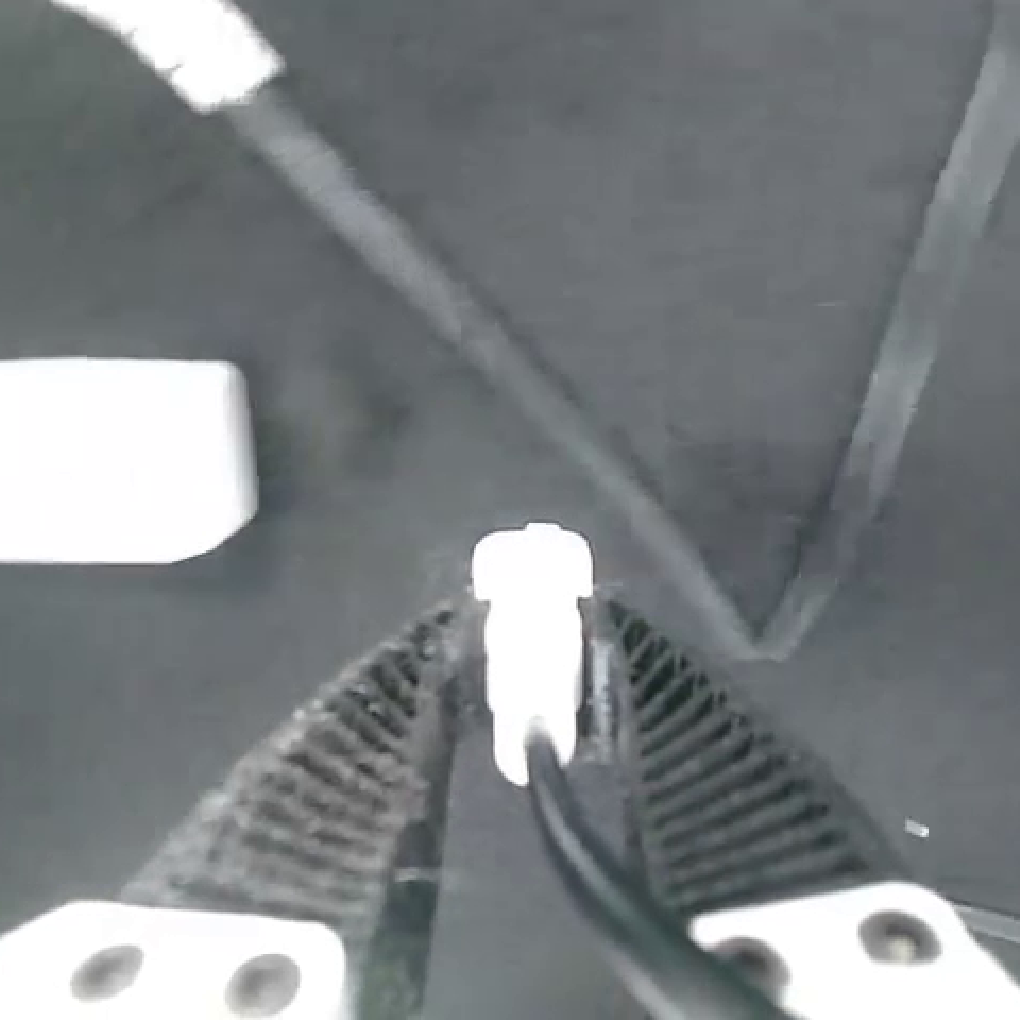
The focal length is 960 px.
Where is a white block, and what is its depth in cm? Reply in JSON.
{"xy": [77, 460], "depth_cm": 16.0}
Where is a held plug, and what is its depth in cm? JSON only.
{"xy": [530, 593], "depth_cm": 12.3}
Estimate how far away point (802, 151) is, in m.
0.161
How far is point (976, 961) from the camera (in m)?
0.073
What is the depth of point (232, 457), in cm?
16.6
